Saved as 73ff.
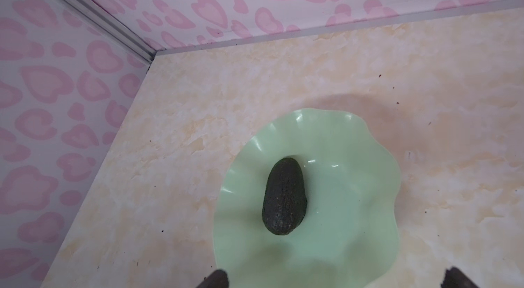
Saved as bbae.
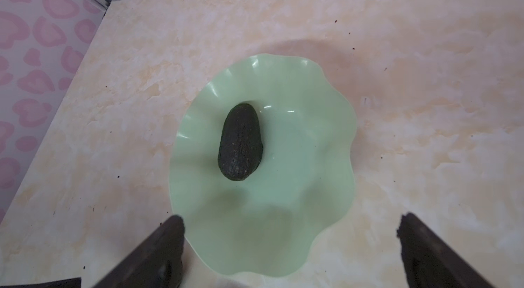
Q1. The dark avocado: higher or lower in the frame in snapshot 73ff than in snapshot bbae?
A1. lower

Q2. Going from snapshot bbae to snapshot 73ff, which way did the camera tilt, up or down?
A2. up

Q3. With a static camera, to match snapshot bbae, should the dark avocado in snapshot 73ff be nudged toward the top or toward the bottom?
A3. toward the top

